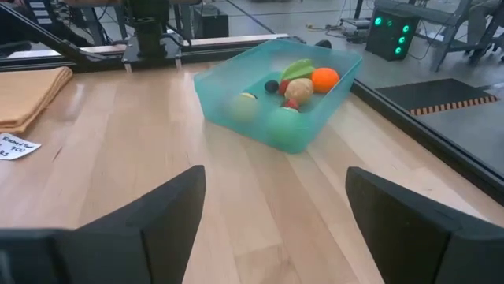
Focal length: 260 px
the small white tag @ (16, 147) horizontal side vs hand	left
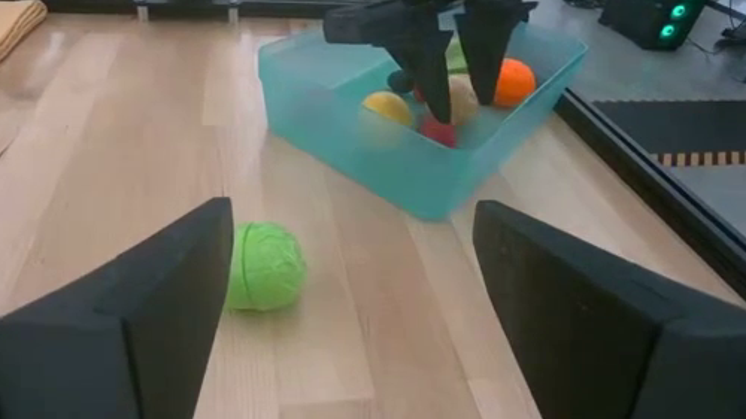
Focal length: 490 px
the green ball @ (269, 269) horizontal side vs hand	left
